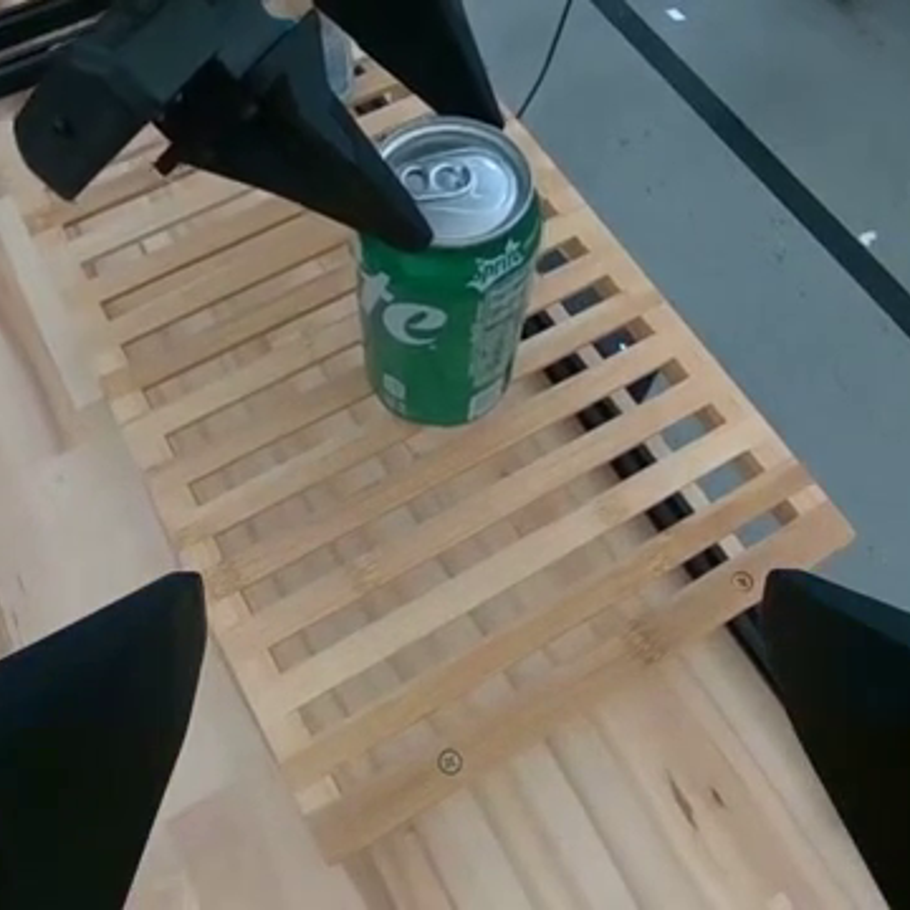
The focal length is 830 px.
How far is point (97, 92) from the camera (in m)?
0.173
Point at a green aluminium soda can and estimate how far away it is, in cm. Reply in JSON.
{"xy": [448, 291], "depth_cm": 26.7}
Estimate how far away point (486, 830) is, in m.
0.454
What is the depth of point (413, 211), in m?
0.245
